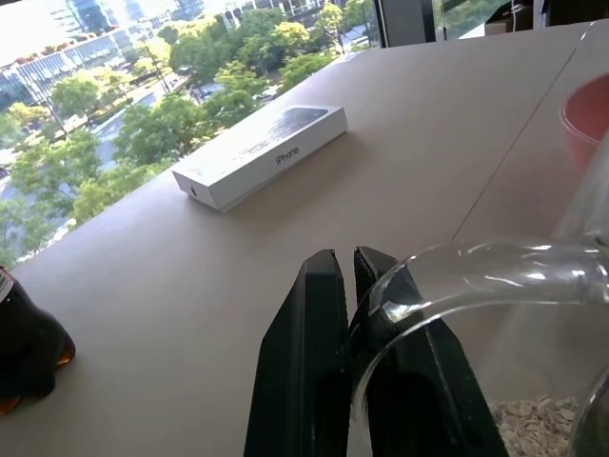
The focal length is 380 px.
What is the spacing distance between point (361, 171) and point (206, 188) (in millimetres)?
140

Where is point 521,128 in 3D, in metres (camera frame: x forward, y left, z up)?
(0.307, -0.162, 0.078)

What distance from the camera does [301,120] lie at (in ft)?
1.342

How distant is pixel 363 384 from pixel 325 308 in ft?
0.051

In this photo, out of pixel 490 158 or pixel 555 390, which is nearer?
pixel 555 390

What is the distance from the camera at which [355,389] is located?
70mm

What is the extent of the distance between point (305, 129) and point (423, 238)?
19.5 cm

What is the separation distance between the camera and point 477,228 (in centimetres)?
23.0

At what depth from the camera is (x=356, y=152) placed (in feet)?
1.238

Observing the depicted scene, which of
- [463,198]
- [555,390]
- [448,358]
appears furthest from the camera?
[463,198]

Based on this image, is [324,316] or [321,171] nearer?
[324,316]

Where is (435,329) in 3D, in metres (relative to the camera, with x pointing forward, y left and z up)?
(0.067, -0.021, -0.018)

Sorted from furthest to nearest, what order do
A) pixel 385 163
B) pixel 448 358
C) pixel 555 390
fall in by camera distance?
pixel 385 163, pixel 555 390, pixel 448 358

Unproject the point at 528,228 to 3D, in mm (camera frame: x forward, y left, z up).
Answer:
(215, -117, -1)

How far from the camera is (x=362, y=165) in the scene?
0.354m

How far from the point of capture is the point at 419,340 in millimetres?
65

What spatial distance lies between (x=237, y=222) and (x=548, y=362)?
26.0 centimetres

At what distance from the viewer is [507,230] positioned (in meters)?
0.220

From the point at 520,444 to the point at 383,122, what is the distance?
34.1 cm

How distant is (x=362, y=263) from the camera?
89mm

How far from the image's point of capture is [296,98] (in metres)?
0.573

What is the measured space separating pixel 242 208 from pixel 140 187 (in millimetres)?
227
